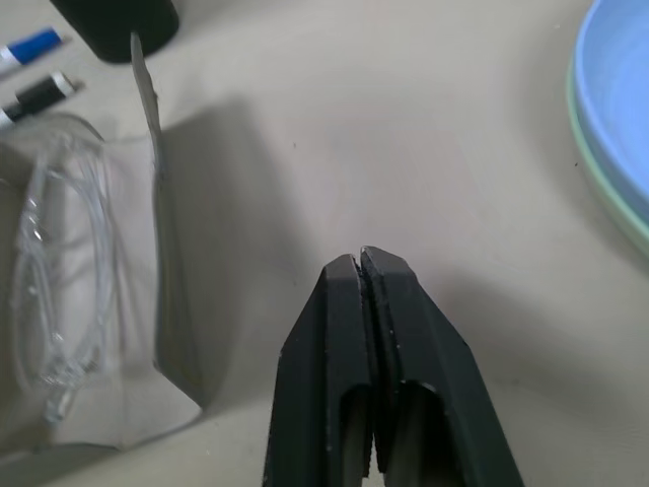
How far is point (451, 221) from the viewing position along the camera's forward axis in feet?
0.478

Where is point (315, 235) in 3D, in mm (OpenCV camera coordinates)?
(-2, -3, 156)

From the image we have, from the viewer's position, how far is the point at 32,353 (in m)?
0.150

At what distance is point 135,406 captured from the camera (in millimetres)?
136

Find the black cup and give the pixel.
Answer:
(117,15)

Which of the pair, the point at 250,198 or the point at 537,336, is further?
the point at 250,198

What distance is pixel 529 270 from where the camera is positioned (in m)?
0.130

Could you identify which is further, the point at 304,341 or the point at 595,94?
the point at 595,94

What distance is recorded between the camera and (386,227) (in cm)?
15.1

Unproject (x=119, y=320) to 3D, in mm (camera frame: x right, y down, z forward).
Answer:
(-74, 29, 146)

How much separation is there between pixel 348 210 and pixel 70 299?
11.7 cm

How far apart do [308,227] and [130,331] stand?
7.6 centimetres

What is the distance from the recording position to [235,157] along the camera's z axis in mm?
190

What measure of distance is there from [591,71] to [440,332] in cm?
13.4

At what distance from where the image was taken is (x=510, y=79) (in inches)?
6.76

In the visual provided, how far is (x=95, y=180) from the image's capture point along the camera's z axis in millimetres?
181

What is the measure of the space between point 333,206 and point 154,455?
0.108 m

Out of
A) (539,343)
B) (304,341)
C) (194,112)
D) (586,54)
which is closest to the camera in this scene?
(304,341)
